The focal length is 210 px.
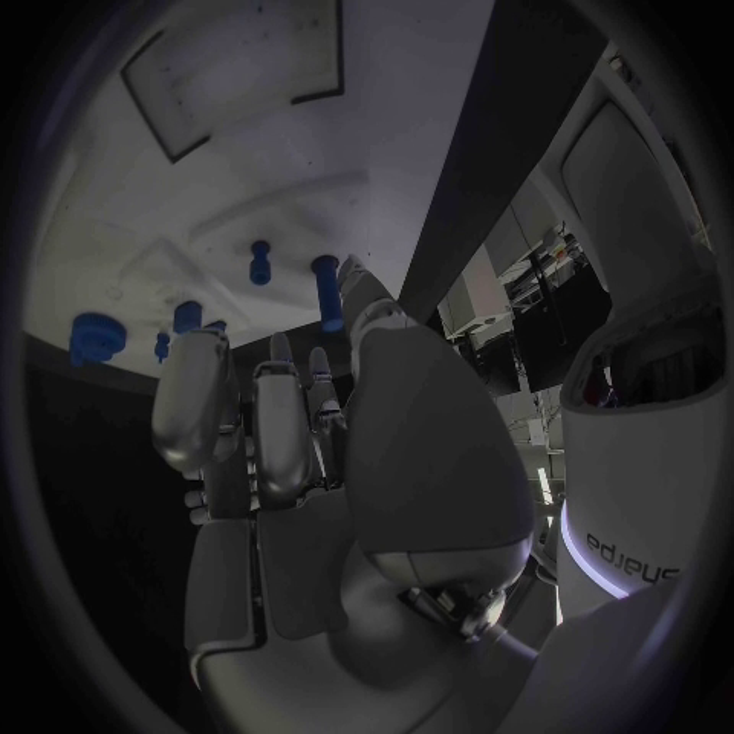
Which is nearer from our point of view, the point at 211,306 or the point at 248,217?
the point at 248,217

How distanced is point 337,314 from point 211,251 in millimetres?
90

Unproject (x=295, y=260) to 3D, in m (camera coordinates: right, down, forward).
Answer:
(-0.049, -0.062, 0.139)

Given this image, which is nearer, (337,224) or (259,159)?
(259,159)

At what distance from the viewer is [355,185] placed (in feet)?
0.33

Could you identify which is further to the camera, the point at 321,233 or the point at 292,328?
the point at 292,328

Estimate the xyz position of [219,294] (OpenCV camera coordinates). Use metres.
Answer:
(-0.115, -0.047, 0.139)

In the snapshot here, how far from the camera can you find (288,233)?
0.374ft

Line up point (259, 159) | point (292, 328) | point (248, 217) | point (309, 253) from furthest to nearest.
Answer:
point (292, 328)
point (309, 253)
point (248, 217)
point (259, 159)

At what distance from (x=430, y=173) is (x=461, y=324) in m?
1.54

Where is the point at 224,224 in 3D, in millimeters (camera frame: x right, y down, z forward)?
(-78, -64, 90)

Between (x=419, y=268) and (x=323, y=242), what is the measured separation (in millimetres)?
123

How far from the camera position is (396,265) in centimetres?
19.4

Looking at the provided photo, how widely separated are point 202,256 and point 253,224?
41 millimetres

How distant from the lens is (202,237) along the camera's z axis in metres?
0.09

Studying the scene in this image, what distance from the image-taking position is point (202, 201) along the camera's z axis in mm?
75

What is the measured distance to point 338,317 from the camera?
0.448 feet

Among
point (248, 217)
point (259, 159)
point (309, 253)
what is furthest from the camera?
point (309, 253)

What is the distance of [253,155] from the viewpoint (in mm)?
69

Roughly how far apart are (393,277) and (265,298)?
0.13m

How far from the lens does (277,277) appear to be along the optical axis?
0.15m

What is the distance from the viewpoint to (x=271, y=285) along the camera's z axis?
154 mm

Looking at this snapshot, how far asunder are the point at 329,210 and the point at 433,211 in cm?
8.4
